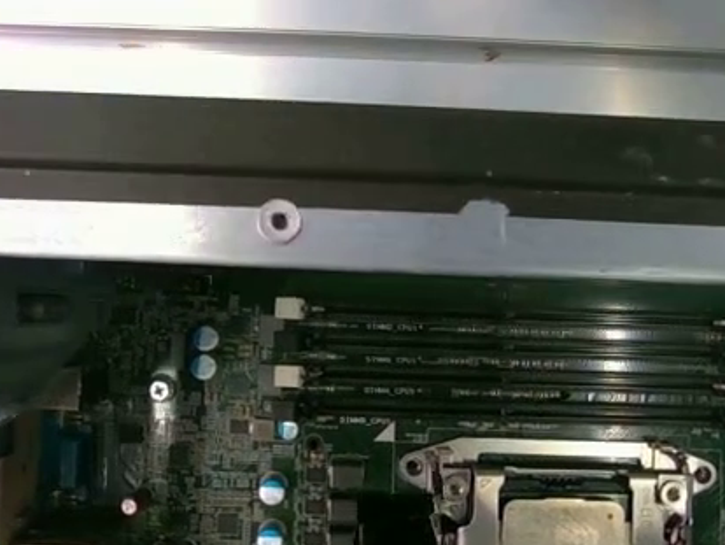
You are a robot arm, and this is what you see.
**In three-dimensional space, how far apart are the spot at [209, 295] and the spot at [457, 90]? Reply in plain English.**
A straight line from the spot at [209, 295] to the spot at [457, 90] would be 11.8 cm long.

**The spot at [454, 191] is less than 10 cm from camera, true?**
yes

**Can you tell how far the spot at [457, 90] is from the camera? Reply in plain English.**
The depth of the spot at [457, 90] is 25.7 cm.

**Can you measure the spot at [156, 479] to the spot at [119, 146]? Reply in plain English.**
In the real scene, the spot at [156, 479] and the spot at [119, 146] are separated by 17.0 cm, point to point.

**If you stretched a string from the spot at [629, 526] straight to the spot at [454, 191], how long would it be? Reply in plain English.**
Measured point to point, the spot at [629, 526] and the spot at [454, 191] are 18.2 cm apart.

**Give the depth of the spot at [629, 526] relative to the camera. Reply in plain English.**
Relative to the camera, the spot at [629, 526] sits at a depth of 22.0 cm.

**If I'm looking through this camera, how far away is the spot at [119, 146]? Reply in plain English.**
The range from the camera to the spot at [119, 146] is 7.6 cm.

